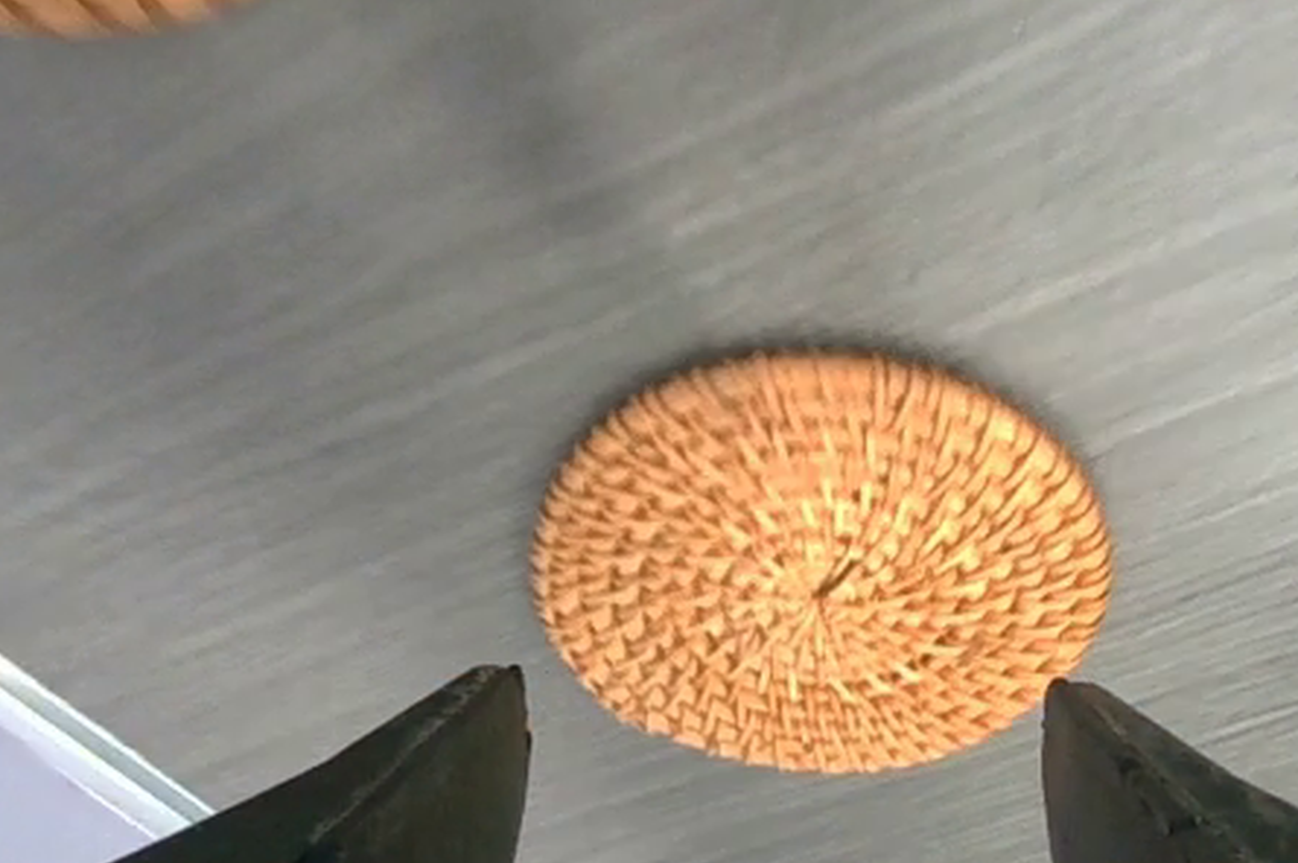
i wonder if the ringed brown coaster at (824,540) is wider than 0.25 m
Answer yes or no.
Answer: no
